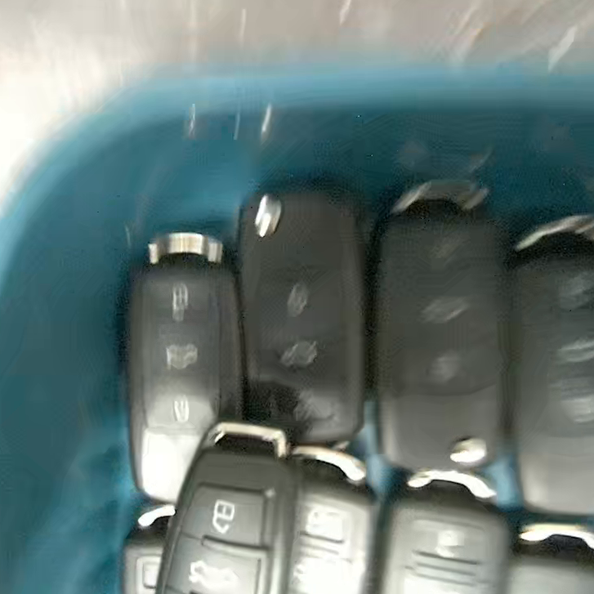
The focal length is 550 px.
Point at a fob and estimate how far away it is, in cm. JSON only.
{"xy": [185, 362], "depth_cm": 14.6}
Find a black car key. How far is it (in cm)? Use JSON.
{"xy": [578, 334], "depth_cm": 13.1}
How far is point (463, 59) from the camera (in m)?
0.147
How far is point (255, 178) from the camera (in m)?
0.139
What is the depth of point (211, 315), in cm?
14.4
